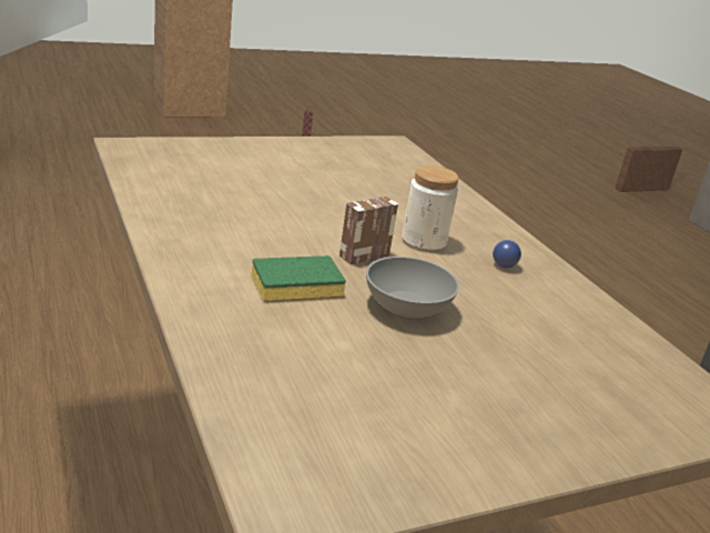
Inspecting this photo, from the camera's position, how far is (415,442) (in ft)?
2.61

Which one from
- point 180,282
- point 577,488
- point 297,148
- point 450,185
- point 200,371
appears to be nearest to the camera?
point 577,488

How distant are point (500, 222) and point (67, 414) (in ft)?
3.90

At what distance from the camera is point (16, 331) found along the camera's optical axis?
2.17 metres

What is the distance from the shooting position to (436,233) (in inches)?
46.43

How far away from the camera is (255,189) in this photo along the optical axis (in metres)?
1.32

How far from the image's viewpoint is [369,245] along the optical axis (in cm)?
112.8

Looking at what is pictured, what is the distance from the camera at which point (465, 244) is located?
4.056ft

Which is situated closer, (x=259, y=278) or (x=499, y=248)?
(x=259, y=278)

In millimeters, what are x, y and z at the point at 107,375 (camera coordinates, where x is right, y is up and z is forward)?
(-652, -287, 2052)

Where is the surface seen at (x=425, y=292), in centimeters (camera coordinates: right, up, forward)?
(9.6, -3.5, 106.1)

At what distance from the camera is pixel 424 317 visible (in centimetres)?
99.8

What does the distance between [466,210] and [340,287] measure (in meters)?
0.42

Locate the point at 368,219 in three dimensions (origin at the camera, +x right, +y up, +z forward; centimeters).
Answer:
(2.0, 6.7, 110.2)

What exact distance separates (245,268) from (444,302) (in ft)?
0.92

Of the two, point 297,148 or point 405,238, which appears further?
point 297,148

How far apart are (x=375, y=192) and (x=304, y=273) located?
393mm

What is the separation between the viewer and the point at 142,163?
4.436 feet

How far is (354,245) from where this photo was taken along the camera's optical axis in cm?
110.9

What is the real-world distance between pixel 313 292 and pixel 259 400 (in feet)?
0.75

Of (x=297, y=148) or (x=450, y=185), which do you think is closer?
(x=450, y=185)

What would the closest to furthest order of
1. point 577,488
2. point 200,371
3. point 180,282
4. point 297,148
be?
point 577,488
point 200,371
point 180,282
point 297,148

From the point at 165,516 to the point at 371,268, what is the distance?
92.1cm
